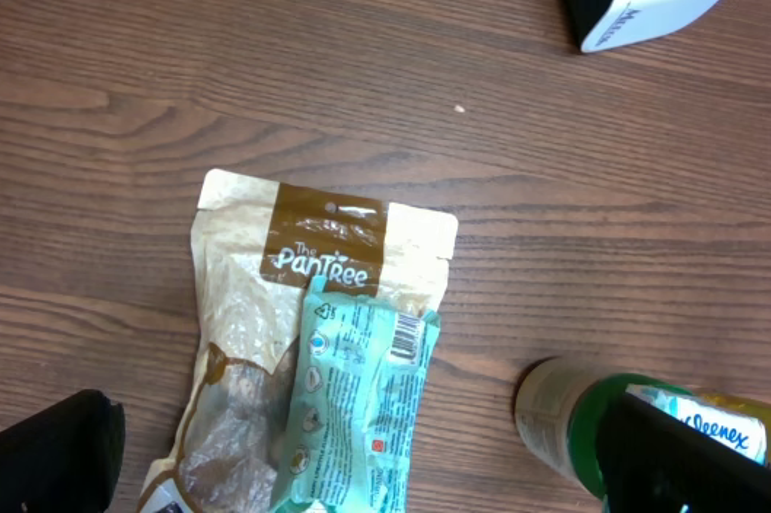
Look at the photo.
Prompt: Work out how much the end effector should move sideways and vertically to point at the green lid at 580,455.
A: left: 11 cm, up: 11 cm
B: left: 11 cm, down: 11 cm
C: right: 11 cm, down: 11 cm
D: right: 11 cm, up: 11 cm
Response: C: right: 11 cm, down: 11 cm

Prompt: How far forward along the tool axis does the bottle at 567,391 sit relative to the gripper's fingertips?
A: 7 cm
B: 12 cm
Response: B: 12 cm

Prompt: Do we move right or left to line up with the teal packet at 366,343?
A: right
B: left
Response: A: right

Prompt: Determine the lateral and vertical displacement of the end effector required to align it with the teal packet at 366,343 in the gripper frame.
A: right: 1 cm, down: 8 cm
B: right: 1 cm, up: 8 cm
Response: A: right: 1 cm, down: 8 cm

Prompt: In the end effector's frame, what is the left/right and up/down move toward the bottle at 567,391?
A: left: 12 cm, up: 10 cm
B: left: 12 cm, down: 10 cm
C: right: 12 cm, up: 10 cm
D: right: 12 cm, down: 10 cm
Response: D: right: 12 cm, down: 10 cm

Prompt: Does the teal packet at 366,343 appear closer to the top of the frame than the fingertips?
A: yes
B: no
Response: A: yes

